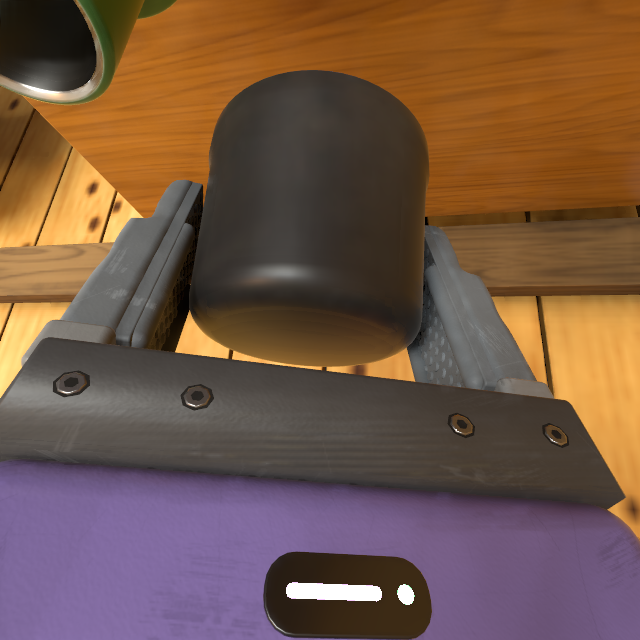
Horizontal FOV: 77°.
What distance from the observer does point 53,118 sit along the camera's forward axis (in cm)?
45.9

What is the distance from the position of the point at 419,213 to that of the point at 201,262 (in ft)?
0.205

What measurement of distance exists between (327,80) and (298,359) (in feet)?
0.275

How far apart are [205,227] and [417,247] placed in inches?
2.30

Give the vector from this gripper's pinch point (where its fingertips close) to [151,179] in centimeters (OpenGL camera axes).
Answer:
(-22.4, 16.0, -39.6)

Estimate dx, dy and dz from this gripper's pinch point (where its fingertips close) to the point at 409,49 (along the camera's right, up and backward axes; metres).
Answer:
(0.084, 0.209, -0.206)

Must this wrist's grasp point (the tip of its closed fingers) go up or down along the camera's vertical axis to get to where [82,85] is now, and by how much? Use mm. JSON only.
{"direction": "up", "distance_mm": 42}

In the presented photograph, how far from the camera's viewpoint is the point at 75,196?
812 millimetres

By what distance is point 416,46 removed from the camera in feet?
1.159

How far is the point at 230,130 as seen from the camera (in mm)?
115

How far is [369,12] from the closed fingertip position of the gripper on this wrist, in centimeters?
28.9

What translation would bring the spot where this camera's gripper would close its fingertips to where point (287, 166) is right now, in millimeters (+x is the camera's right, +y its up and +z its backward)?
(-4, 8, 50)

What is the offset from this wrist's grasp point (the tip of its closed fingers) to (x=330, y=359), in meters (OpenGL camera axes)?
(0.008, -0.044, 0.016)

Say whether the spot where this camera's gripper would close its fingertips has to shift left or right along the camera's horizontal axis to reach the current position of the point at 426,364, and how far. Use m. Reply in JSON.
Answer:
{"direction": "right", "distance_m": 0.037}

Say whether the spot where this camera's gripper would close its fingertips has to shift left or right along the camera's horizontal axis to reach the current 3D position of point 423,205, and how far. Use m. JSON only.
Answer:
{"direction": "right", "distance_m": 0.036}

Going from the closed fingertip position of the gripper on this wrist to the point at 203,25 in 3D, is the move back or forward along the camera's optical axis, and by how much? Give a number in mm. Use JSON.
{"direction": "forward", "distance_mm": 199}

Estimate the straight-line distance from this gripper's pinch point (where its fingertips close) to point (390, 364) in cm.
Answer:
43.6

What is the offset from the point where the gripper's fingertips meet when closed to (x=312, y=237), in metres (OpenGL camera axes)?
(0.003, -0.012, 0.058)

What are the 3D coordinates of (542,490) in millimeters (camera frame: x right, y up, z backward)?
(34, -26, -61)

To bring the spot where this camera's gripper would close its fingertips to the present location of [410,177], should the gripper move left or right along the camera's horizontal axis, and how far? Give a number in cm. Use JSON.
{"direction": "right", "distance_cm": 3.0}
